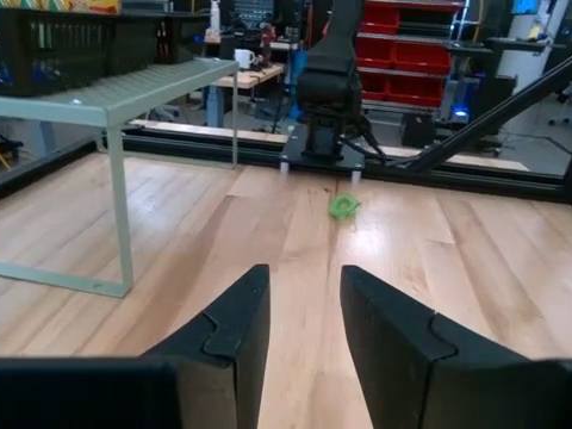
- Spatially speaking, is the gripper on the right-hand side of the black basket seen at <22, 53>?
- Yes.
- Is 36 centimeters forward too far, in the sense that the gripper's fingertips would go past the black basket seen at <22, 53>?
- Yes.
